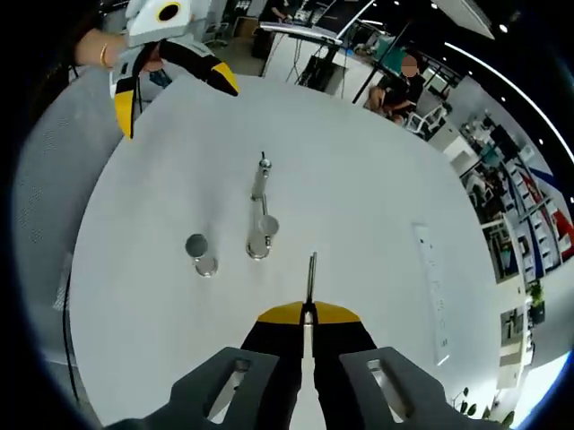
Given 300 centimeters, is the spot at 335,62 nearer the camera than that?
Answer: Yes
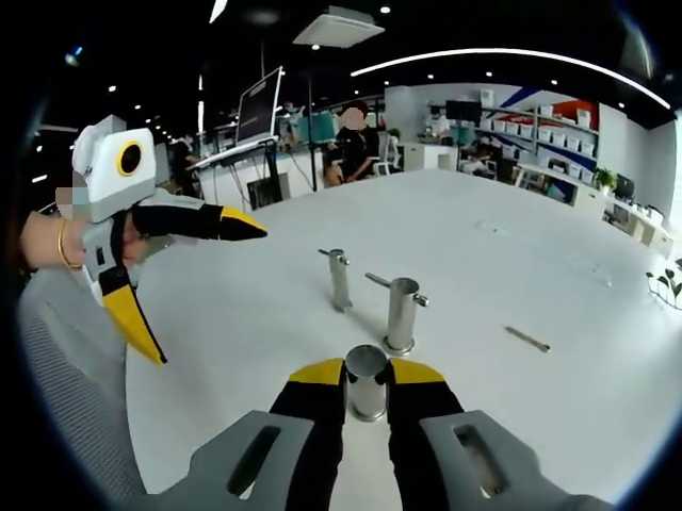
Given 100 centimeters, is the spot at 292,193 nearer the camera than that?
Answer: No
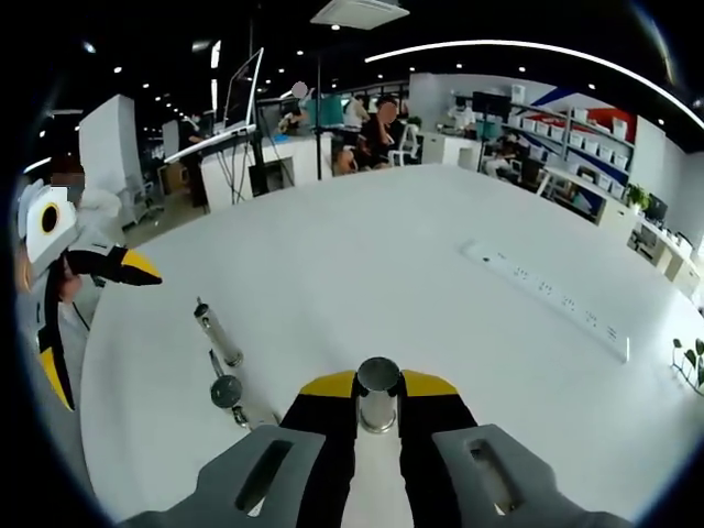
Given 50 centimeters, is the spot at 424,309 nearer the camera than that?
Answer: Yes
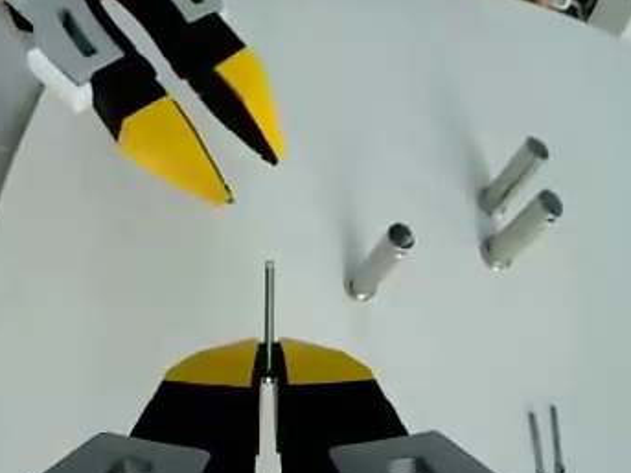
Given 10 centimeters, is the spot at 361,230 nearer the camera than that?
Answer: No
